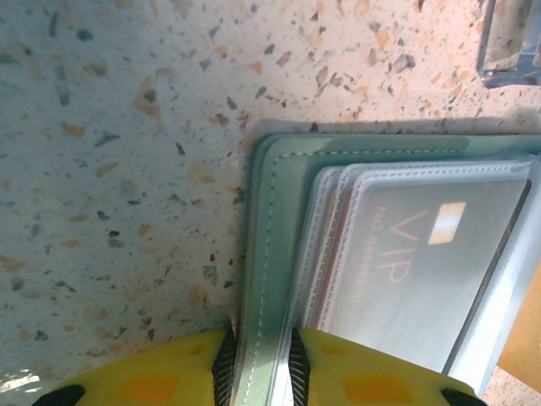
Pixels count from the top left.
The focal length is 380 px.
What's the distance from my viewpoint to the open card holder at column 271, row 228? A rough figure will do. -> 3 in
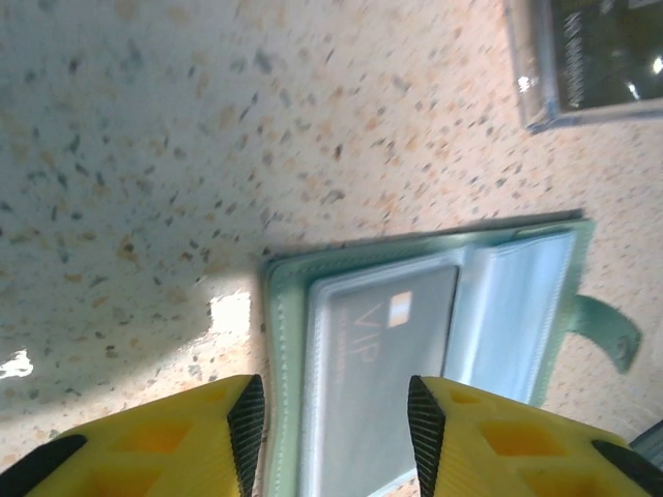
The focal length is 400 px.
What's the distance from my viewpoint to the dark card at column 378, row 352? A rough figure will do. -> 5 in
